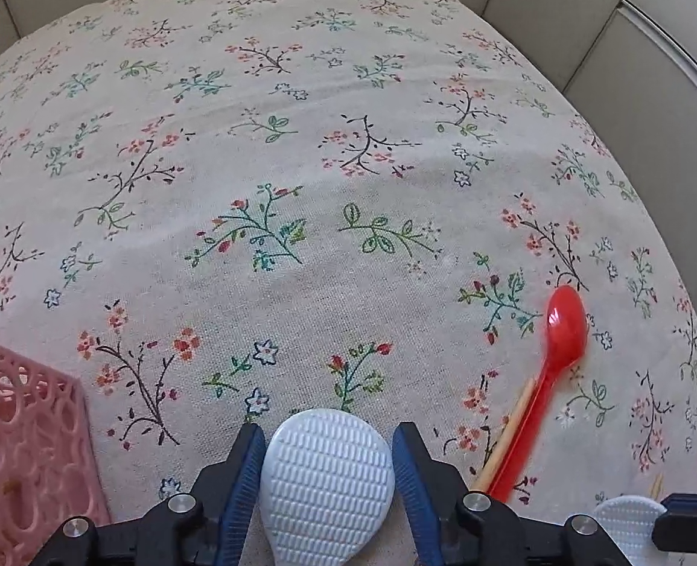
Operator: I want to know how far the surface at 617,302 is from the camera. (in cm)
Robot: 17.2 cm
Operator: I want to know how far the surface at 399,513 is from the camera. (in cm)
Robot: 11.5 cm
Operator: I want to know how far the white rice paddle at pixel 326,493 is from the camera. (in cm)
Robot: 10.4 cm
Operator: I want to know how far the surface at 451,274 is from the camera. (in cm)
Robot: 15.9 cm
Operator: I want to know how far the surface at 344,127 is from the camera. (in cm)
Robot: 19.3 cm
